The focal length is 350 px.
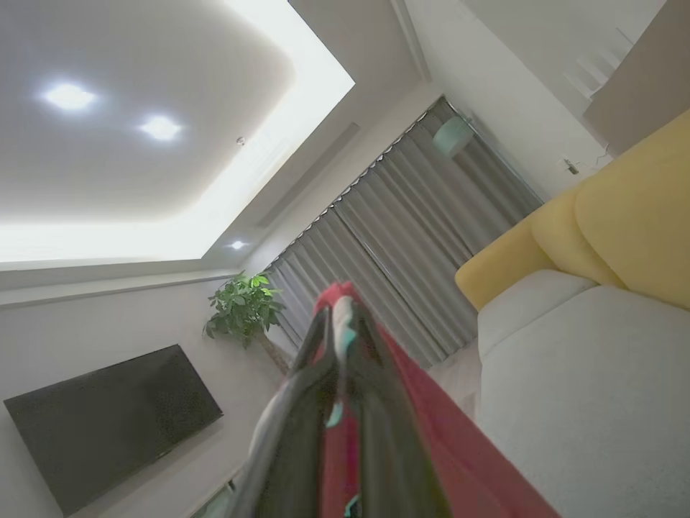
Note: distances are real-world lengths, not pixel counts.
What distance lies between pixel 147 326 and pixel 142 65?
6.289 ft

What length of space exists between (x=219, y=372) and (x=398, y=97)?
123.36 inches

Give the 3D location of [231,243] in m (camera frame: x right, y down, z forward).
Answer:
(-1.253, -0.167, 3.909)

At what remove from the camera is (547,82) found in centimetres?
149.7

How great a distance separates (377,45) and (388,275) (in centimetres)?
204.1

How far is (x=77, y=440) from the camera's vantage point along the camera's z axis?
188.8 centimetres

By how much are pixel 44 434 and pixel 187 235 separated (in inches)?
79.86

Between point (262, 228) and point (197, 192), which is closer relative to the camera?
point (197, 192)

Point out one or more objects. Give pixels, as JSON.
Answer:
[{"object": "garment", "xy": [425, 403]}]

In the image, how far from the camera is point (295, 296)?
13.601ft

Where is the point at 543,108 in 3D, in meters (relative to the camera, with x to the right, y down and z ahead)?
(0.924, -0.696, 1.699)

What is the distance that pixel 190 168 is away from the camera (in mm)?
2827

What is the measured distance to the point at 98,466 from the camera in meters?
1.874

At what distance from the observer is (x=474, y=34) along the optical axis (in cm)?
176.7

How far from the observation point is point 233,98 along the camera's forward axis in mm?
2549

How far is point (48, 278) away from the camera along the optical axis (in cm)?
243.3

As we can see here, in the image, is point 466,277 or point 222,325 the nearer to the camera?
point 466,277

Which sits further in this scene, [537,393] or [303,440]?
[537,393]
